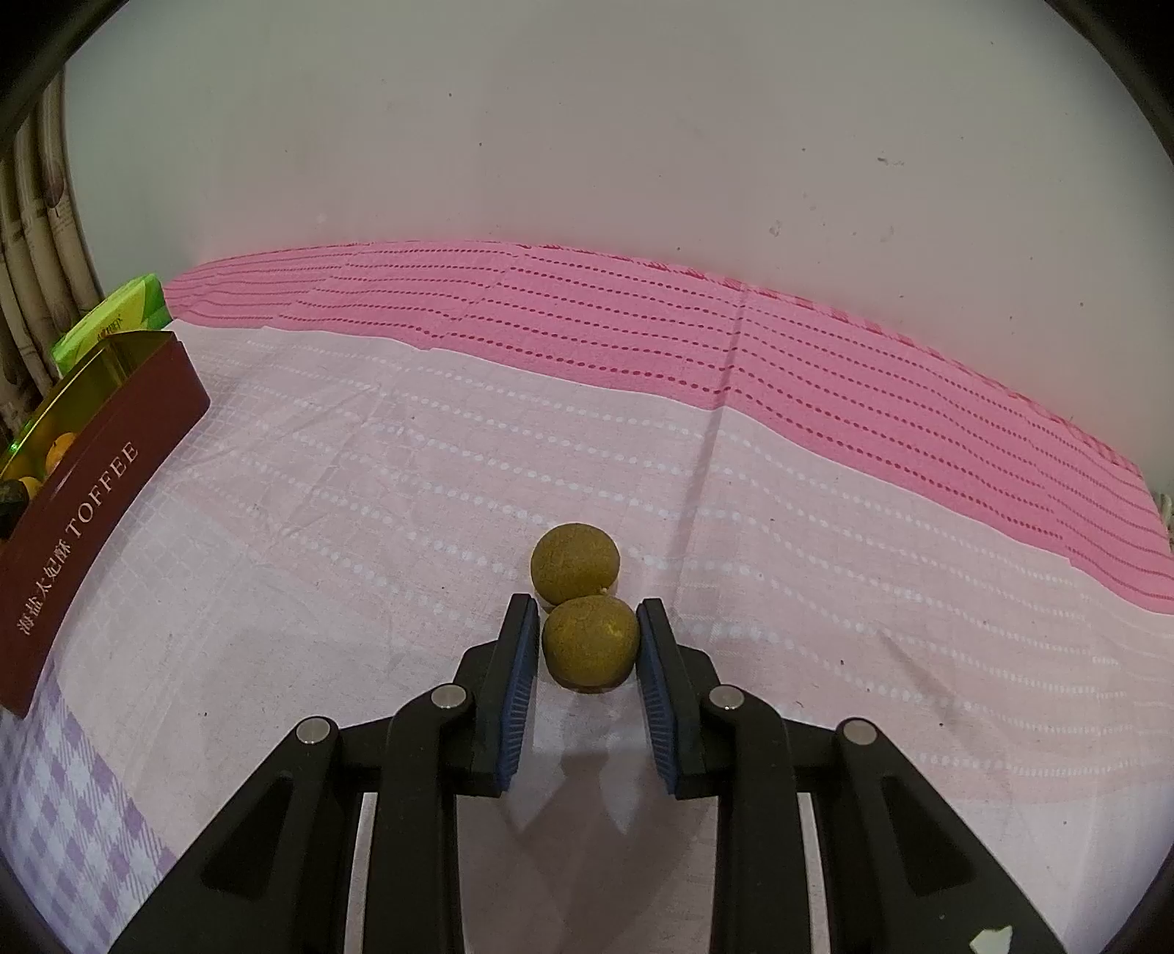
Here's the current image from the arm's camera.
Operator: In the real world, how wide is the small olive-brown round fruit near (588, 634)? Give it in centimetres.
Robot: around 2.3 centimetres
Operator: depth from camera for the small olive-brown round fruit near (588, 634)
Give it in centimetres.
Robot: around 10.4 centimetres
